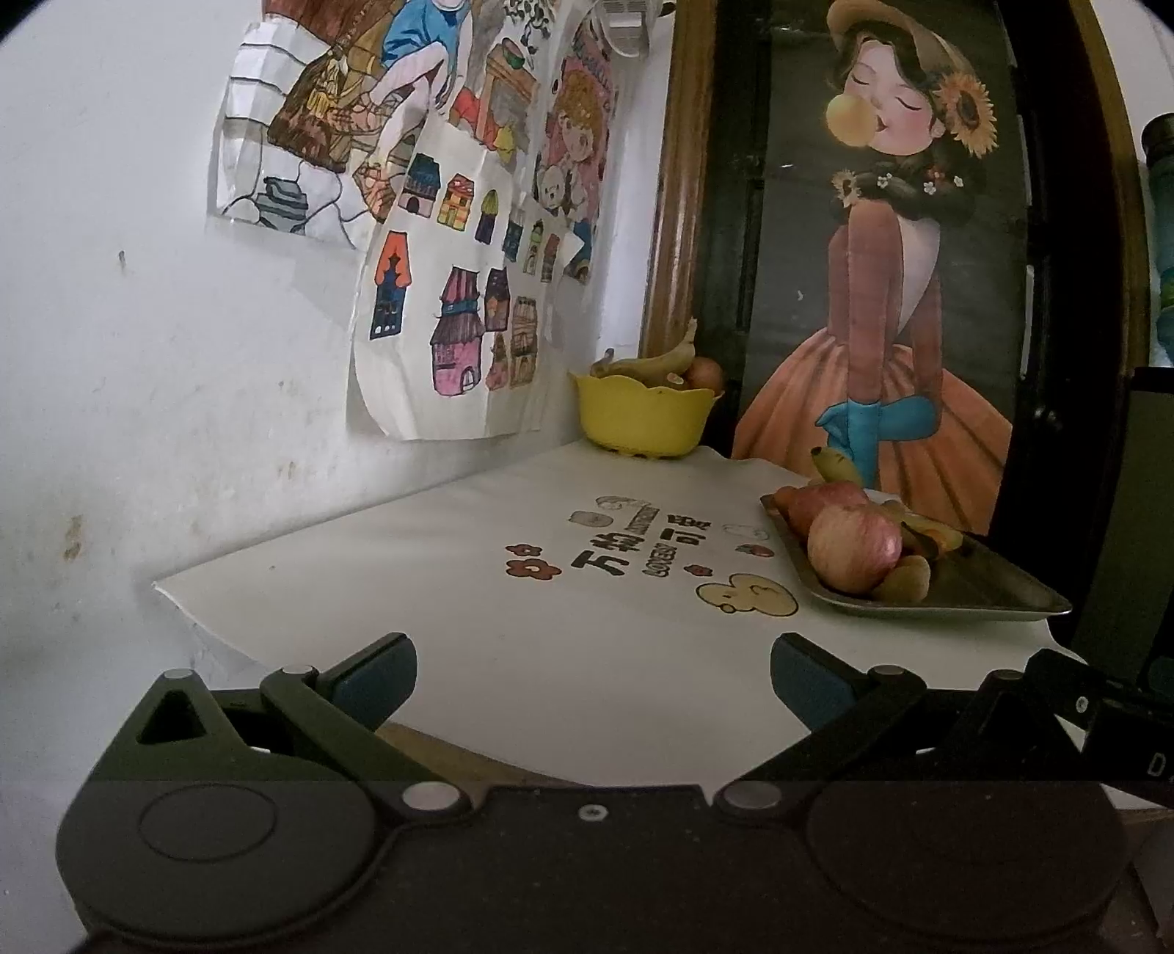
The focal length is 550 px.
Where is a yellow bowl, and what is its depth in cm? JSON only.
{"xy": [625, 415], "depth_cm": 69.2}
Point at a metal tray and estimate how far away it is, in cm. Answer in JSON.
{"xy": [972, 584], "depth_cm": 35.2}
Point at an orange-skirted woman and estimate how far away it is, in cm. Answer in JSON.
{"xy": [919, 432], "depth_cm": 95.0}
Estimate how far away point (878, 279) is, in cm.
90.7
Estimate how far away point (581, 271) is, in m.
0.728
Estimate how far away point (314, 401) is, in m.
0.305
